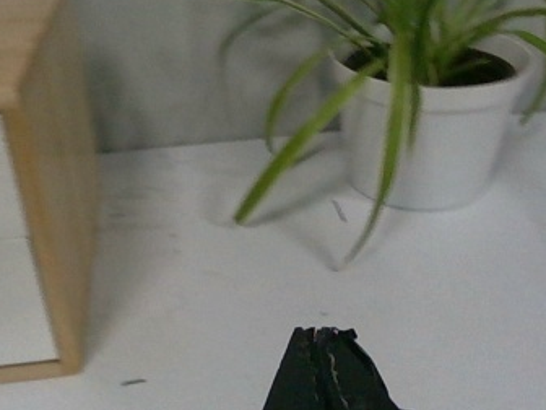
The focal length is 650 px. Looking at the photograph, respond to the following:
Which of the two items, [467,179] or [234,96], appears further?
[234,96]

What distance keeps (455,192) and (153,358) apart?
1.071 feet

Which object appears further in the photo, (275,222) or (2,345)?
(275,222)

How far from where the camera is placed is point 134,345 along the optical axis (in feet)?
1.554

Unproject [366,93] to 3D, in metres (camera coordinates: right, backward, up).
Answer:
(0.082, -0.576, 0.098)

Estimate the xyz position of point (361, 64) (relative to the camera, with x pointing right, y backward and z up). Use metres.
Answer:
(0.085, -0.633, 0.137)

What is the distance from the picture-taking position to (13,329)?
0.412m

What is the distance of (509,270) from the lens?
55.3cm

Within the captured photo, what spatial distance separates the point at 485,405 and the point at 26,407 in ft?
0.989

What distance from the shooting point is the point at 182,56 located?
26.87 inches

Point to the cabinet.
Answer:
(49,171)

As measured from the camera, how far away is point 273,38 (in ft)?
2.253

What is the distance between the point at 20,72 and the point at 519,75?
419 millimetres

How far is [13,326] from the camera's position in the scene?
0.412 meters

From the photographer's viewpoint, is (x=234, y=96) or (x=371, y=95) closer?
(x=371, y=95)

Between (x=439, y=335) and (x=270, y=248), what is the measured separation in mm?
167

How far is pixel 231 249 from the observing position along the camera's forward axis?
0.578 m

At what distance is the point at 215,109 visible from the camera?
28.66 inches
